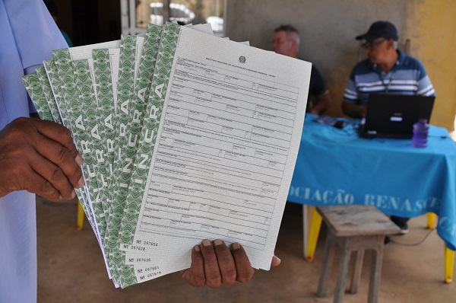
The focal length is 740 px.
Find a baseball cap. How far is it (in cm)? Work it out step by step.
Position in the image: (380, 31)
Edge pixels: (356, 36), (397, 30)
Apparent size = √((397 − 356)² + (36 − 30)²) = 41 px
True size ≈ 22.7 cm
Depth = focal length × true size / apparent size = 740 × 22.7 / 41 = 409.7 cm
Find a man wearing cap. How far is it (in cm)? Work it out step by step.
Position in the image: (384, 76)
Edge pixels: (381, 21), (403, 233)
Apparent size = √((403 − 381)² + (233 − 21)²) = 213 px
True size ≈ 118.7 cm
Depth = focal length × true size / apparent size = 740 × 118.7 / 213 = 412.4 cm
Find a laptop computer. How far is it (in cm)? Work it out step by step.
Position in the image: (394, 115)
Edge pixels: (360, 127), (433, 103)
Apparent size = √((433 − 360)² + (127 − 103)²) = 77 px
True size ≈ 37.8 cm
Depth = focal length × true size / apparent size = 740 × 37.8 / 77 = 363.3 cm
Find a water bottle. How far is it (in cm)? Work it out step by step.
Position in the image: (420, 133)
Edge pixels: (418, 146), (422, 119)
Apparent size = √((422 − 418)² + (146 − 119)²) = 27 px
True size ≈ 13.3 cm
Depth = focal length × true size / apparent size = 740 × 13.3 / 27 = 364.5 cm
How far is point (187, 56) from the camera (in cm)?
189.9
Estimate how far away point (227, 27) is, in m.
4.86
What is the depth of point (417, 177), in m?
3.51
